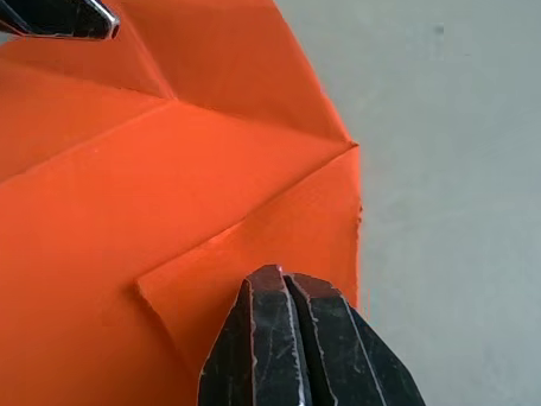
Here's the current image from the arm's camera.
Q: Need depth of pixel (183, 198) from the camera. Report lengths in centimeters. Return JSON.
A: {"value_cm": 11.9}
Q: Need depth of pixel (116, 200) from the camera. Report lengths in centimeters. Return JSON.
A: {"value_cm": 11.8}
Q: Need depth of pixel (312, 147) from the camera. Report lengths in centimeters. Return JSON.
A: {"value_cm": 13.2}
